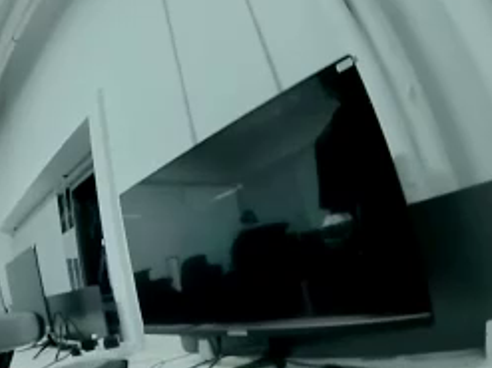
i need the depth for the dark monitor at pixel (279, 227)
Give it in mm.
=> 451 mm
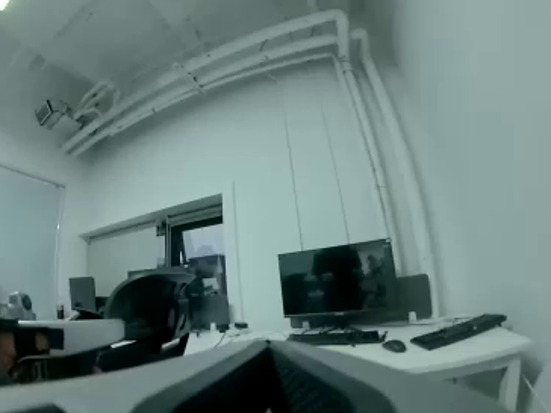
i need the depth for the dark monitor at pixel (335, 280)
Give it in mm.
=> 1173 mm
